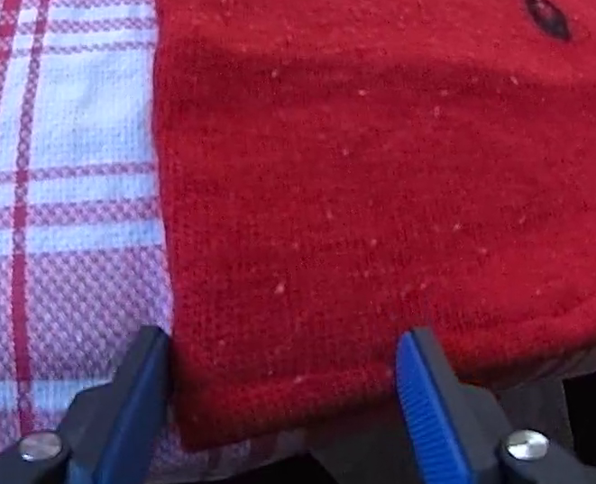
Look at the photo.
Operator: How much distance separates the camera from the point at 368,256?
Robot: 12.6 centimetres.
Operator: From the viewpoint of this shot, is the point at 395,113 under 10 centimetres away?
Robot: No.
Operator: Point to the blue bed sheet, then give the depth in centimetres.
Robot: I don't see any blue bed sheet in this image.
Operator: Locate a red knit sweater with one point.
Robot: 390,92
